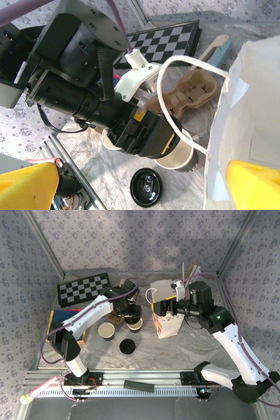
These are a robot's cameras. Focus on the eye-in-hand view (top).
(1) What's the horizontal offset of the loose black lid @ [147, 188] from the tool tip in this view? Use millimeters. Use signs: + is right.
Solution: 15
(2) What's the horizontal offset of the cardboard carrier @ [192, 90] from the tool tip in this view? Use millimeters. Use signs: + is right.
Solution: 155
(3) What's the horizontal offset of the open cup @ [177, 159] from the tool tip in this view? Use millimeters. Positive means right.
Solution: 94
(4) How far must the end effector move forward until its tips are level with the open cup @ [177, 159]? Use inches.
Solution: 10.5
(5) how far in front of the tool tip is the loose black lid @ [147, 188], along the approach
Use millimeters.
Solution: 227
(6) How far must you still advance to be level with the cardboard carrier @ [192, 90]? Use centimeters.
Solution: 40.6
